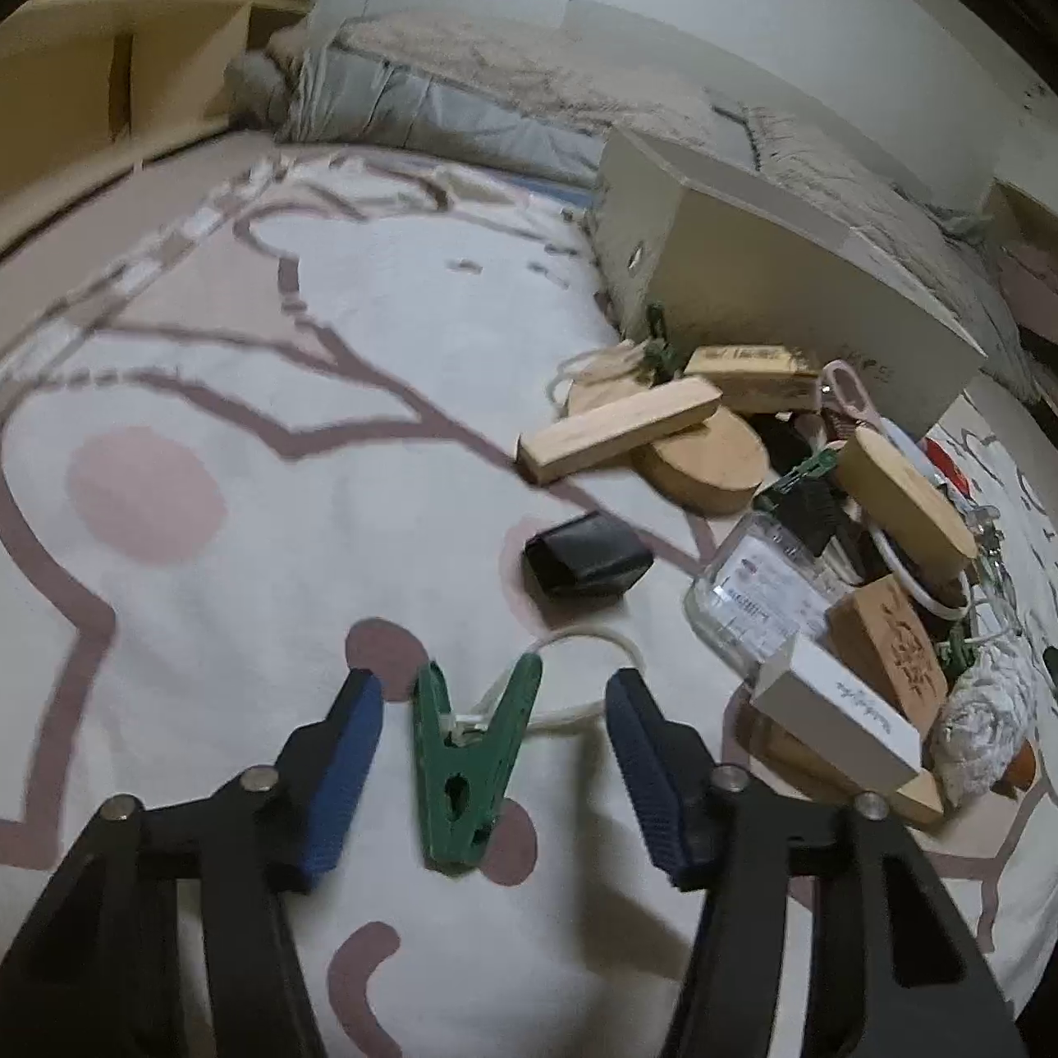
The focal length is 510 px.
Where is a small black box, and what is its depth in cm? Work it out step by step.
Pixel: (585, 558)
Endpoints: (544, 594), (626, 523)
Size in pixels = sqrt((626 - 544)^2 + (594 - 523)^2) = 108 px
Actual size ≈ 3.3 cm
Depth = focal length * actual size / size in pixels = 510 * 3.3 / 108 = 15.6 cm
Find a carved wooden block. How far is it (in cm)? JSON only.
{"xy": [889, 648], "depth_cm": 13.7}
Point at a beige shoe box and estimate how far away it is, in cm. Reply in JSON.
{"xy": [782, 271], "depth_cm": 22.7}
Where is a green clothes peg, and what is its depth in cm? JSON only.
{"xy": [474, 771], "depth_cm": 10.7}
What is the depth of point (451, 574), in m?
0.15
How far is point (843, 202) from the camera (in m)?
0.62
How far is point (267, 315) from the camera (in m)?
0.21
